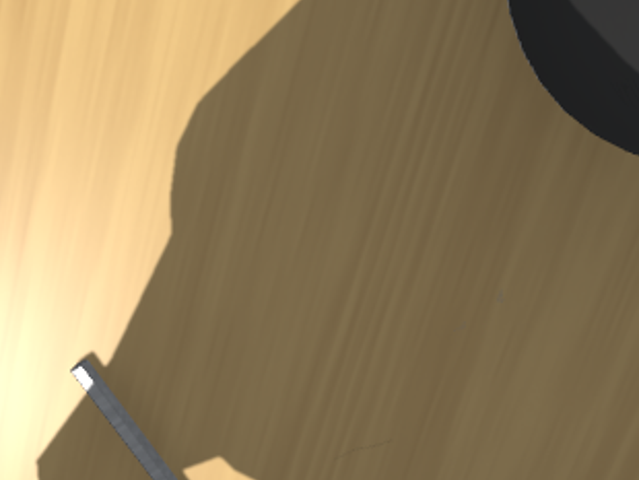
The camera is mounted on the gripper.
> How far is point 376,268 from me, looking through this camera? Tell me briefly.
Point 376,268 appears at a camera distance of 12.1 cm.
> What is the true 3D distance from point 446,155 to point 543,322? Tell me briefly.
The actual distance between point 446,155 and point 543,322 is close to 2.7 cm.
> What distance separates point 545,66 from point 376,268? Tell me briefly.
Point 545,66 and point 376,268 sit about 3.4 cm from each other.
